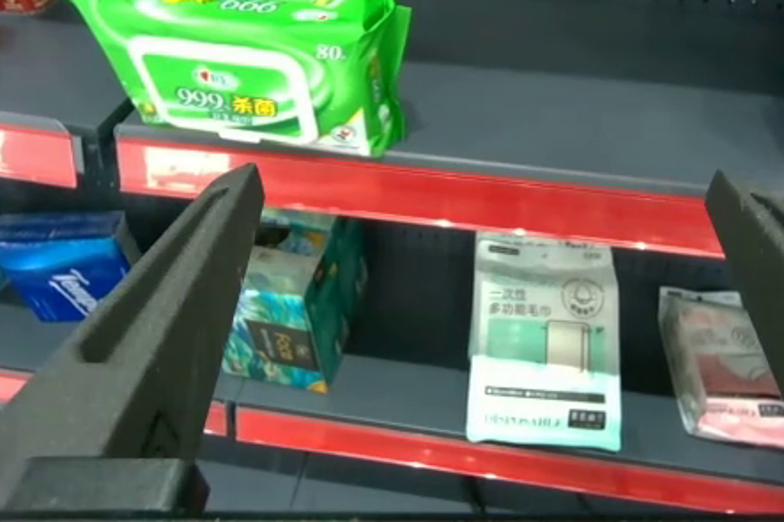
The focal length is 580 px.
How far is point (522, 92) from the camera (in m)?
0.45
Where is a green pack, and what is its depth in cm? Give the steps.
Pixel: (255, 59)
Edge pixels: (104, 47), (397, 70)
Span in pixels = √((397 - 104)² + (70 - 47)²) = 294 px
Actual span ≈ 17.1 cm
Depth = focal length × actual span / span in pixels = 580 × 17.1 / 294 = 33.7 cm
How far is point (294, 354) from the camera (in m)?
0.60
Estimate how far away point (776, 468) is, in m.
0.63
